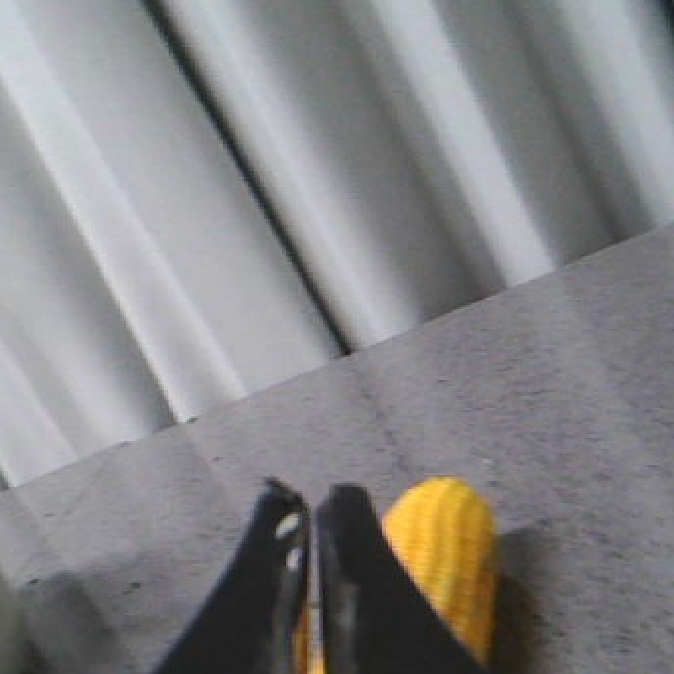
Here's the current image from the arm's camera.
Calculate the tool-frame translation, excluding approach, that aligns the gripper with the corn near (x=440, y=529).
right 1.9 inches; down 4.8 inches
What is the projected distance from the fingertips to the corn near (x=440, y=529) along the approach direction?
7.3 inches
